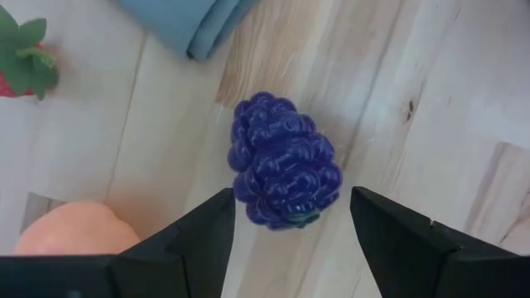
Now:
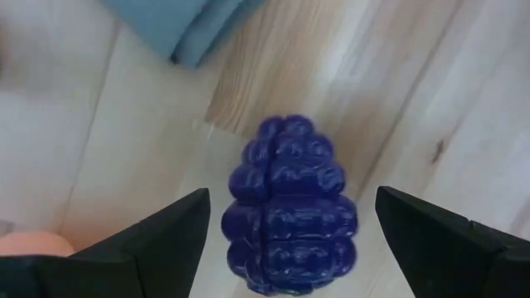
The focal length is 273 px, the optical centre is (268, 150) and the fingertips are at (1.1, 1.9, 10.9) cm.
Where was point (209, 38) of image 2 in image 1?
[215, 35]
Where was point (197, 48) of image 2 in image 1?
[205, 45]
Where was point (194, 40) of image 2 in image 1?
[203, 38]
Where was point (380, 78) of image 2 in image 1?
[352, 54]
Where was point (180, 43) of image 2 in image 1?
[192, 42]
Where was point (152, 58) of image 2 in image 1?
[173, 57]
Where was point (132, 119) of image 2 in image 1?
[159, 108]
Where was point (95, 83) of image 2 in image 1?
[128, 84]
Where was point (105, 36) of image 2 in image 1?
[136, 44]
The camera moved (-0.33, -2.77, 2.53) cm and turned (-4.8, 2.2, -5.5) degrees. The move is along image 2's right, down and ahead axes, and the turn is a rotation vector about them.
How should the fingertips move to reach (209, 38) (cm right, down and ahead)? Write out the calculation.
Same point in image 1: (215, 35)
Lens distortion: small
With the camera's turn undone = (215, 35) rotated by (4.8, -2.2, 5.5) degrees = (215, 1)
Disparity in y = 1 - 38 = -37 px
Pixels from centre = 1 - 150 = -149 px
Depth = (focal length × move down - pixels from centre × move ahead) / disparity = (273 × (-2.77) - (-149) × 2.53) / (-37) = (-756.21 - (-376.97)) / (-37) = -379.24 / (-37) = 10.2 cm
Right of the camera = (x - centre x) × depth / focal length = (209 - 268) × 10.2 / 273 = -2.2 cm
Down from the camera = (y - centre y) × depth / focal length = (38 - 150) × 10.2 / 273 = -4.2 cm
Offset = (right, down, depth) - fingertips = (-2.2, -4.2, 10.2) - (1.1, 1.9, 10.9) = (-3.3, -6.1, -0.7) cm
Between the fingers? no
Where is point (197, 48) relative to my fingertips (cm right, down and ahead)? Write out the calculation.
Same point in image 1: (205, 45)
Lens distortion: small
With the camera's turn undone = (205, 45) rotated by (4.8, -2.2, 5.5) degrees = (203, 10)
Disparity in y = 10 - 48 = -38 px
Pixels from centre = 10 - 150 = -140 px
Depth = (focal length × move down - pixels from centre × move ahead) / disparity = (273 × (-2.77) - (-140) × 2.53) / (-38) = (-756.21 - (-354.2)) / (-38) = -402.01 / (-38) = 10.6 cm
Right of the camera = (x - centre x) × depth / focal length = (197 - 268) × 10.6 / 273 = -2.8 cm
Down from the camera = (y - centre y) × depth / focal length = (48 - 150) × 10.6 / 273 = -4.0 cm
Offset = (right, down, depth) - fingertips = (-2.8, -4.0, 10.6) - (1.1, 1.9, 10.9) = (-3.9, -5.9, -0.3) cm
Between the fingers? no
